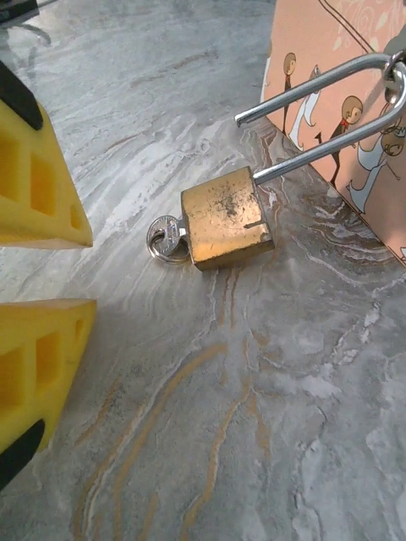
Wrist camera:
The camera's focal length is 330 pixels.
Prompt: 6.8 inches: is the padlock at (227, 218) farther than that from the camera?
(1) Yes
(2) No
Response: (2)

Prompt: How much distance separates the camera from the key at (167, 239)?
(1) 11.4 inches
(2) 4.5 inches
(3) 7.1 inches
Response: (2)

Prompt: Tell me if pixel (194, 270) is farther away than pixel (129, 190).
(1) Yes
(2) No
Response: (2)

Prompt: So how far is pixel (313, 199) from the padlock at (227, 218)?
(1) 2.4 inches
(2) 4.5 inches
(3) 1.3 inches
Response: (1)

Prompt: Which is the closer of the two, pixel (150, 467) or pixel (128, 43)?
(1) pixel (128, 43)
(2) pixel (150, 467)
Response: (2)

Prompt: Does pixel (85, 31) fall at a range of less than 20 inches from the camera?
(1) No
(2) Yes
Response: (2)

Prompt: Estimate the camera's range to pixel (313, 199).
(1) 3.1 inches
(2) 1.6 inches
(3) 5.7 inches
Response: (3)

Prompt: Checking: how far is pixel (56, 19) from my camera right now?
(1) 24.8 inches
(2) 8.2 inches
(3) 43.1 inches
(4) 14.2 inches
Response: (4)

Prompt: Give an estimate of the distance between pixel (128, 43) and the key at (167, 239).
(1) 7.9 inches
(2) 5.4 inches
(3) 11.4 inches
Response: (3)

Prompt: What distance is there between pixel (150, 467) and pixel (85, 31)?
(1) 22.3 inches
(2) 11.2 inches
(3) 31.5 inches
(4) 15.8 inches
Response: (4)

